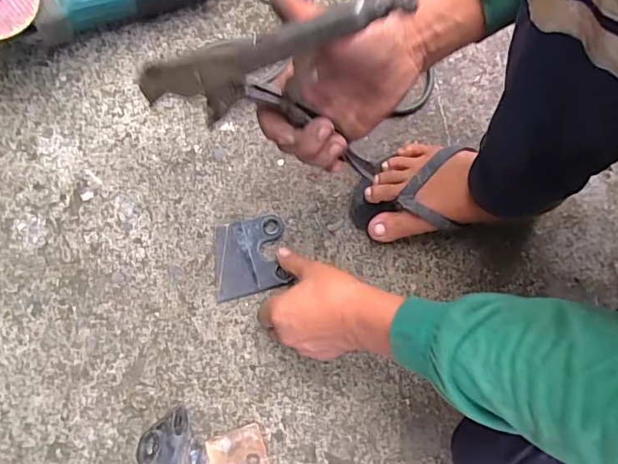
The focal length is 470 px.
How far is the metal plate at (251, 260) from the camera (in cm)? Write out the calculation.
Edges: (253, 217), (253, 294)
Physical size ~ 8.7 cm
Size in pixels = 294 - 217 = 77 px
Depth = focal length * physical size / size in pixels = 470 * 8.7 / 77 = 53.1 cm
